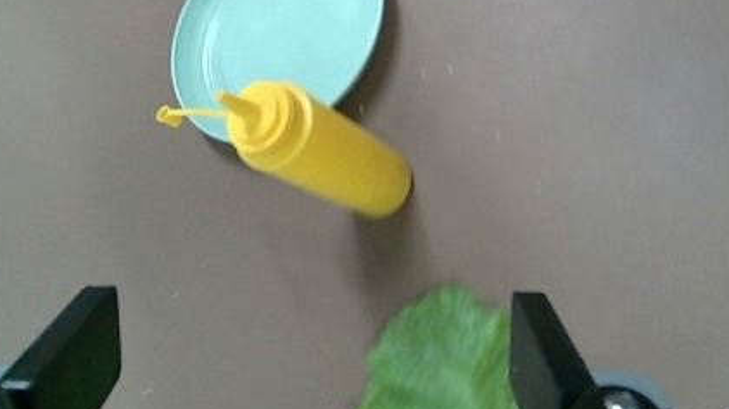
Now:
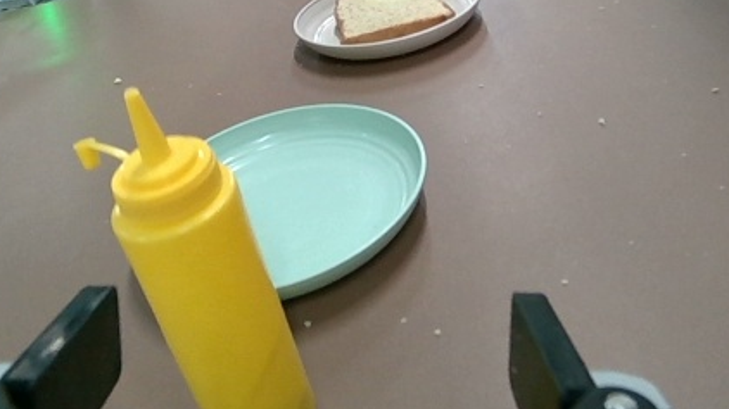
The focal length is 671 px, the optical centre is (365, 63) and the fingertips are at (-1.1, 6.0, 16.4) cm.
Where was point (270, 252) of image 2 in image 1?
[299, 75]
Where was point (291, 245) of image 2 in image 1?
[308, 61]
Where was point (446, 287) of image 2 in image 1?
[437, 33]
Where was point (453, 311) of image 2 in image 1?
[452, 48]
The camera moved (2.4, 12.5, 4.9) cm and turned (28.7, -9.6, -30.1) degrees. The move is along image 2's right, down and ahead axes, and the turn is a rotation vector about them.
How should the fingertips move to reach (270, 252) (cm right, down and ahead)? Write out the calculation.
In image 1: (299, 75)
Lens distortion: small
Without the rotation = (299, 75) rotated by (-28.7, 9.6, 30.1) degrees = (315, 417)
Disparity in y = 417 - 252 = 165 px
Pixels from centre = 417 - 63 = 354 px
Depth = (focal length × move down - pixels from centre × move ahead) / disparity = (671 × 12.5 - 354 × 4.9) / 165 = (8387.5 - 1734.6) / 165 = 6652.9 / 165 = 40.3 cm
Right of the camera = (x - centre x) × depth / focal length = (270 - 365) × 40.3 / 671 = -5.7 cm
Down from the camera = (y - centre y) × depth / focal length = (252 - 63) × 40.3 / 671 = 11.4 cm
From the fingertips = (right, down, depth) - fingertips = (-5.7, 11.4, 40.3) - (-1.1, 6.0, 16.4) = (-4.6, 5.4, 23.9) cm
Between the fingers? no
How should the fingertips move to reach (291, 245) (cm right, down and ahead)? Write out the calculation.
In image 1: (308, 61)
Lens distortion: small
Without the rotation = (308, 61) rotated by (-28.7, 9.6, 30.1) degrees = (332, 408)
Disparity in y = 408 - 245 = 163 px
Pixels from centre = 408 - 63 = 345 px
Depth = (focal length × move down - pixels from centre × move ahead) / disparity = (671 × 12.5 - 345 × 4.9) / 163 = (8387.5 - 1690.5) / 163 = 6697 / 163 = 41.1 cm
Right of the camera = (x - centre x) × depth / focal length = (291 - 365) × 41.1 / 671 = -4.5 cm
Down from the camera = (y - centre y) × depth / focal length = (245 - 63) × 41.1 / 671 = 11.1 cm
From the fingertips = (right, down, depth) - fingertips = (-4.5, 11.1, 41.1) - (-1.1, 6.0, 16.4) = (-3.4, 5.1, 24.7) cm
Between the fingers? no
